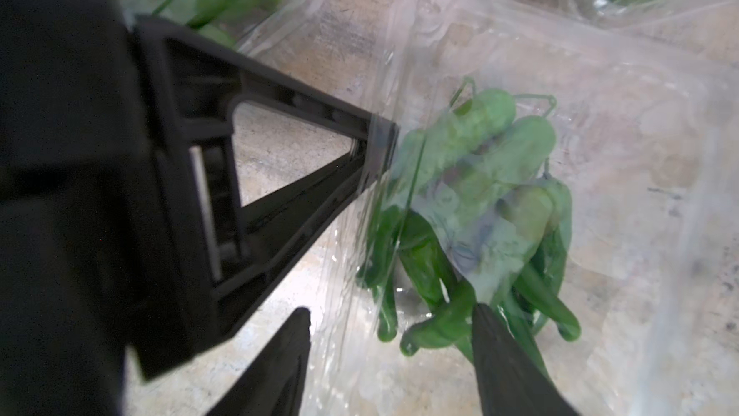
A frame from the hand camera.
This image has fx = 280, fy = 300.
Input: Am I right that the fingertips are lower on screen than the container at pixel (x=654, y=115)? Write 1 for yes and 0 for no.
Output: 1
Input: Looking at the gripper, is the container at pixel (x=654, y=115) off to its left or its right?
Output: Right
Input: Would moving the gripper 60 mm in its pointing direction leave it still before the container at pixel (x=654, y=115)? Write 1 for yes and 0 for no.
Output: 1
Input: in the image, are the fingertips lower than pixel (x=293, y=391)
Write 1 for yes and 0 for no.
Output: 0
